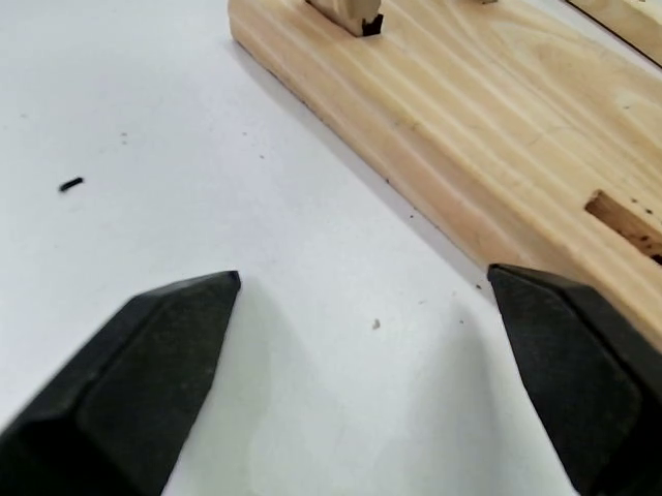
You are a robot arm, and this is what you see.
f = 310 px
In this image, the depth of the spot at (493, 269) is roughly 0.089 metres.
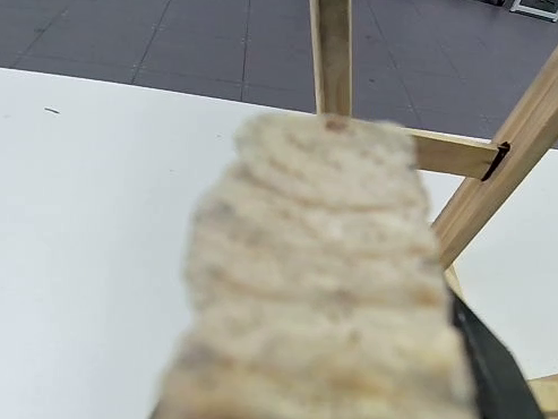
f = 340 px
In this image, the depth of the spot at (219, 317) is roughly 0.060 metres.
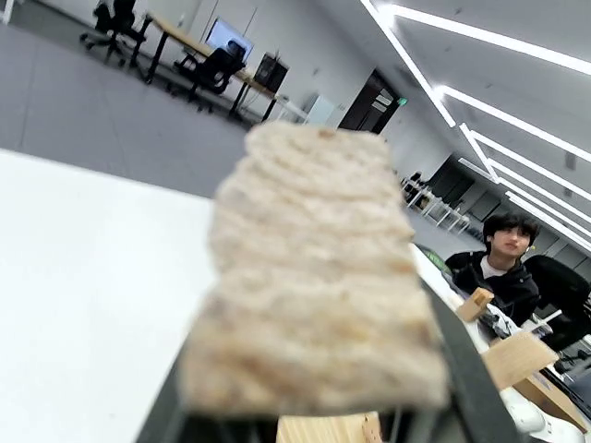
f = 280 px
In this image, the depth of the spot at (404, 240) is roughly 0.066 metres.
